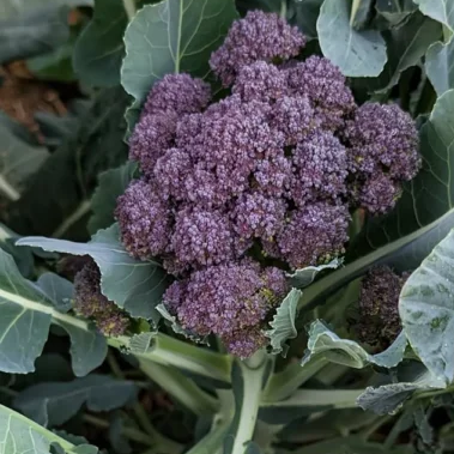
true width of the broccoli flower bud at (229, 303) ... 2 inches
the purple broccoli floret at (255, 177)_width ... 6 inches
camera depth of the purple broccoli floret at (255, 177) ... 23 inches
